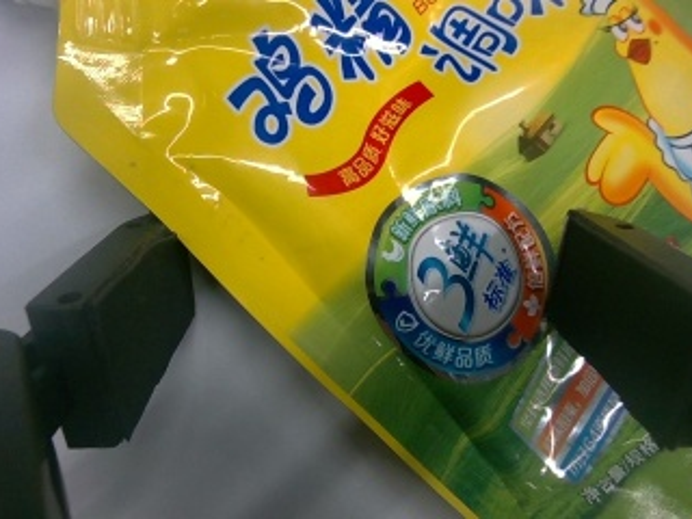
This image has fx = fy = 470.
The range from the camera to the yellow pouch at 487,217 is 9.6 cm.
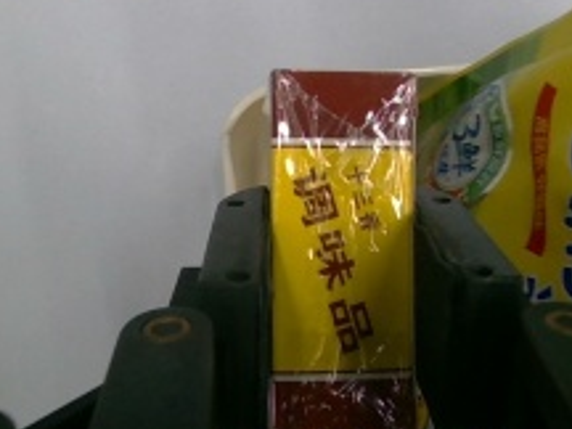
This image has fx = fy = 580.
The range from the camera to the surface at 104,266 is 24.2 cm.
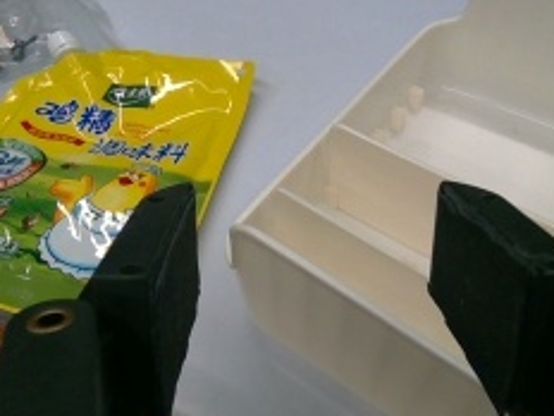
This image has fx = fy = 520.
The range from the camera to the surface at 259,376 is 23.4 cm.
